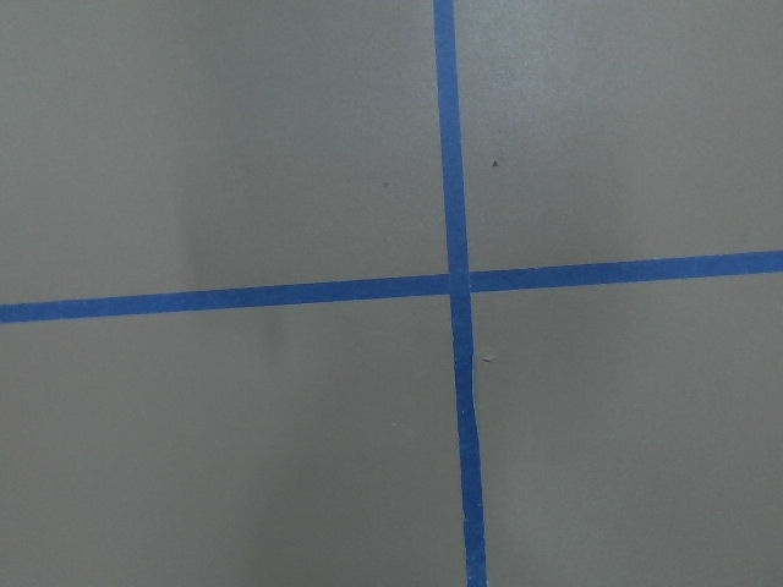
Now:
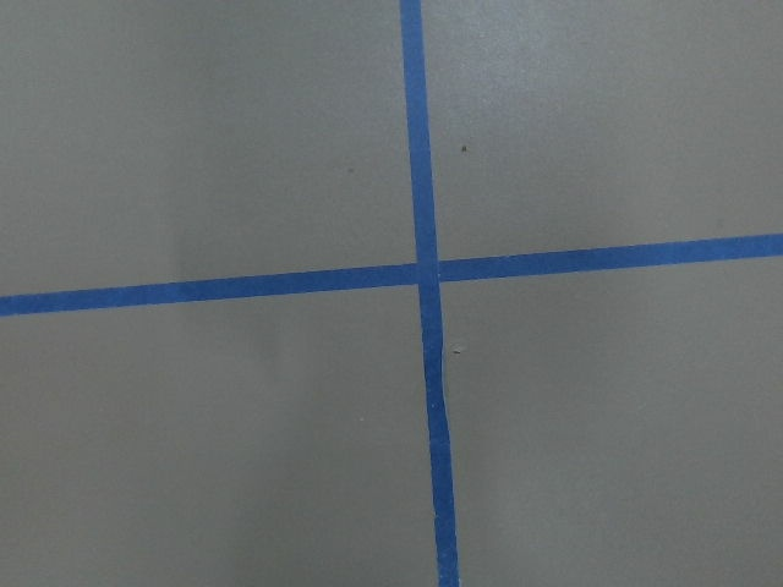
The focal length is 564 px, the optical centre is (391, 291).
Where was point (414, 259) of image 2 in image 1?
[445, 270]
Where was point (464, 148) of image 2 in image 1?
[495, 164]
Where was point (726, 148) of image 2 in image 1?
[749, 165]
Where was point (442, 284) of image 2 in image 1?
[473, 294]
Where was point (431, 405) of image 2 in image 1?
[461, 411]
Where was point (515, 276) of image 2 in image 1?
[544, 288]
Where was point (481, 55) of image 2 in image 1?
[512, 75]
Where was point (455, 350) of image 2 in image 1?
[485, 358]
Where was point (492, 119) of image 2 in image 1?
[522, 136]
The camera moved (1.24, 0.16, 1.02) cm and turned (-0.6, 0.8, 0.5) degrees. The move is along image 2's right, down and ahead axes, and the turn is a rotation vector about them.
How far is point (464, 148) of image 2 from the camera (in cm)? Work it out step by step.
In image 1: (495, 164)
Lens distortion: small
With the camera's turn undone = (495, 164) rotated by (0.6, -0.8, -0.5) degrees = (486, 157)
Shift in x = 486 - 464 = 22 px
Pixels from centre = 486 - 391 = 95 px
Depth = (focal length * move right - pixels from centre * move ahead) / shift = (564 * 1.24 - 95 * 1.02) / 22 = (699.36 - 96.9) / 22 = 602.46 / 22 = 27.4 cm
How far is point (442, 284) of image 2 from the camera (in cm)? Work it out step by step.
In image 1: (473, 294)
Lens distortion: small
With the camera's turn undone = (473, 294) rotated by (0.6, -0.8, -0.5) degrees = (465, 287)
Shift in x = 465 - 442 = 23 px
Pixels from centre = 465 - 391 = 74 px
Depth = (focal length * move right - pixels from centre * move ahead) / shift = (564 * 1.24 - 74 * 1.02) / 23 = (699.36 - 75.48) / 23 = 623.88 / 23 = 27.1 cm
